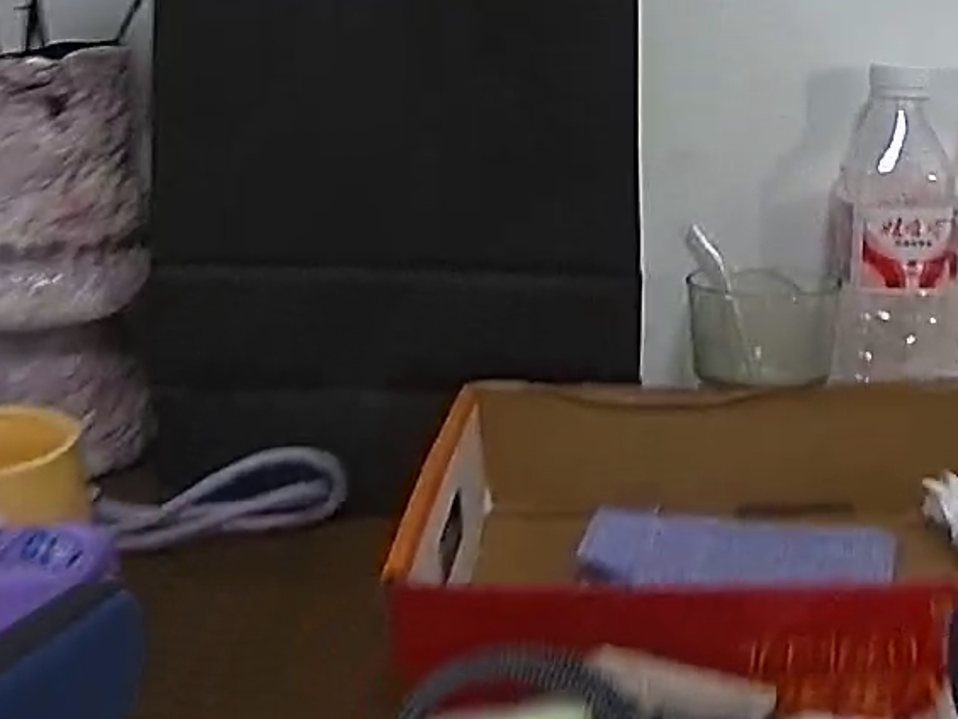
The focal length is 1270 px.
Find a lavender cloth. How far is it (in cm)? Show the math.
Location: (625, 541)
Edge pixels: (579, 544), (894, 567)
Apparent span = sqrt((894 - 579)^2 + (567 - 544)^2) = 316 px
Physical span: about 14.6 cm
Distance from the camera = focal length * physical span / apparent span = 1270 * 14.6 / 316 = 58.7 cm
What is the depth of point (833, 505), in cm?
63.1
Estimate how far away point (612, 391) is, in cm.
62.8
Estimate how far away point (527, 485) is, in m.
0.639
